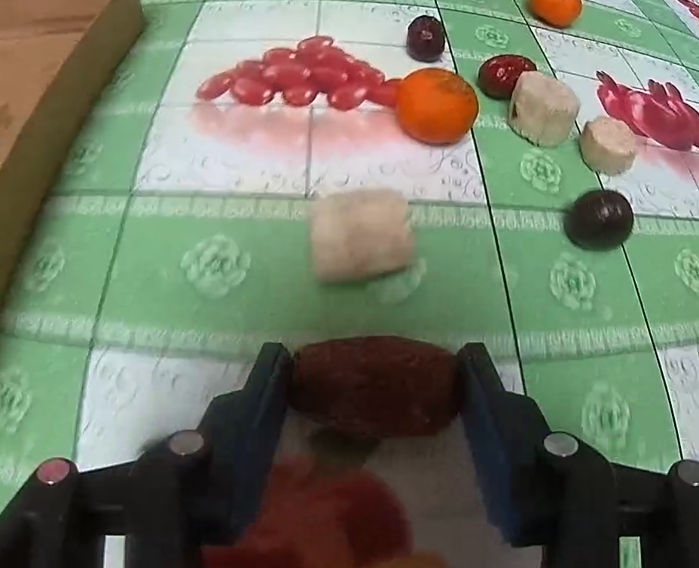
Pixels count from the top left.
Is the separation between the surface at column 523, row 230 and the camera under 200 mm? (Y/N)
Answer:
Y.
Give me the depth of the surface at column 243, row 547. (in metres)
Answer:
0.109 m.
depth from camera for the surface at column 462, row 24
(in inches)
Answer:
8.8 in.
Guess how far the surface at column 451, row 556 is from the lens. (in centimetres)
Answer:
11.1 cm.
